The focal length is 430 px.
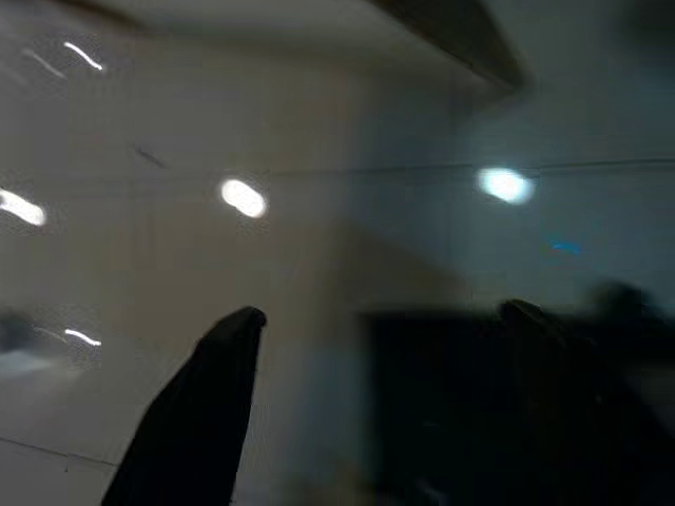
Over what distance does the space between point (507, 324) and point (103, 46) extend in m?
1.067

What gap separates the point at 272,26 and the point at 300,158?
0.261m

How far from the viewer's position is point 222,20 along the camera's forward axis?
33.21 inches

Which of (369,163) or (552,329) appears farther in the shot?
(369,163)

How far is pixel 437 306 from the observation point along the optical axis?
788 millimetres

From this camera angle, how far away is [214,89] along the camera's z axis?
2.809ft

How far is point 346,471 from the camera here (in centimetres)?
82.0

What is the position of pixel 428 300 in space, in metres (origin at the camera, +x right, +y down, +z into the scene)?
(0.160, 0.091, 0.786)

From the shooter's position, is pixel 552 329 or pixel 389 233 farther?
pixel 389 233

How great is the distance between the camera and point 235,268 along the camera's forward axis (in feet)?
2.864

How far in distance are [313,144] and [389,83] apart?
0.184m

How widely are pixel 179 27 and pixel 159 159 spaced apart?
26.8cm

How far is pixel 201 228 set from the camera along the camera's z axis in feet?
2.884

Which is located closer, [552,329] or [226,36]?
[552,329]

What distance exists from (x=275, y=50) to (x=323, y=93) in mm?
129

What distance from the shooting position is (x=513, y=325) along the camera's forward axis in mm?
106

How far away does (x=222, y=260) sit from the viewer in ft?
2.876

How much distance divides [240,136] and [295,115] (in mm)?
118

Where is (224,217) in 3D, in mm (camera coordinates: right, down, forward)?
(-236, -68, 870)

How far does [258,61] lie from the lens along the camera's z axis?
842 millimetres

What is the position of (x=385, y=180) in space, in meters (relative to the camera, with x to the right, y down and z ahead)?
(0.085, -0.134, 0.822)
